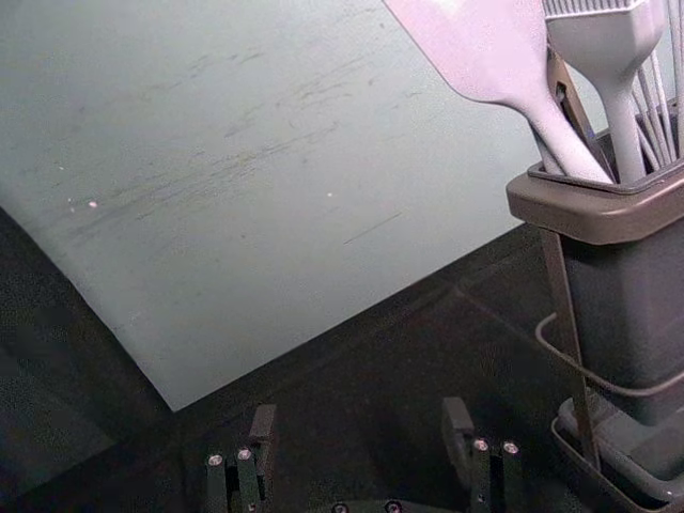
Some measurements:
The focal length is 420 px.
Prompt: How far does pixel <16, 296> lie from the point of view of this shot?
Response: 51.9cm.

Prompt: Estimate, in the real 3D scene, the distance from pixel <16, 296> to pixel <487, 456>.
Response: 59.4cm.

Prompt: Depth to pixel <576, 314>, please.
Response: 17.3cm.

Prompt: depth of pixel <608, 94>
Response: 14.2cm.

